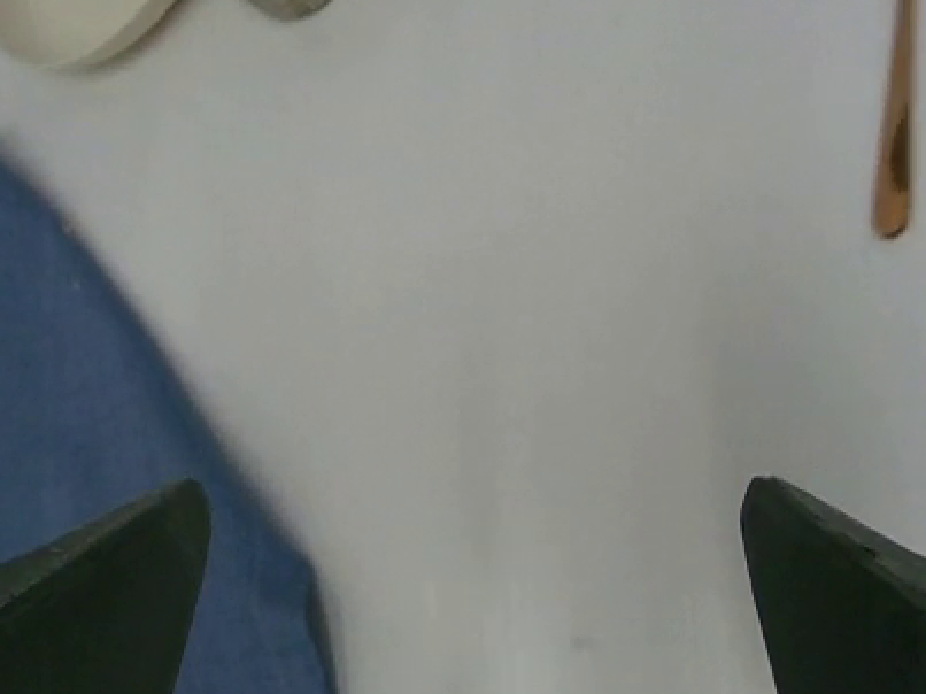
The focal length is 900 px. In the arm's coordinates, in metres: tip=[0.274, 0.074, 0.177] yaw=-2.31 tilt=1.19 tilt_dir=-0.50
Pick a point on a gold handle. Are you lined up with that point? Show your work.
Gold handle: pixel (899, 42)
Going straight down, the gripper lands at: (742, 545)
Gap right in the image ~ 0.064 m
Gap up in the image ~ 0.164 m
Image right, in the arm's axes = (cos(yaw), sin(yaw)) = (cos(-2.31), sin(-2.31)) = (-0.674, -0.739)
Image up, in the arm's axes = (-sin(yaw), cos(yaw)) = (0.739, -0.674)
Move = gap right * image right + gap up * image up = 0.064 * (-0.674, -0.739) + 0.164 * (0.739, -0.674) = (0.078, -0.158) m
Target = tip + move = (0.274, 0.074) + (0.078, -0.158) = (0.352, -0.084) m
Distance to move = sqrt(0.078**2 + (-0.158)**2) = 0.176 m
Lined up (within 0.02 m)? 0.176 >= 0.02, so no
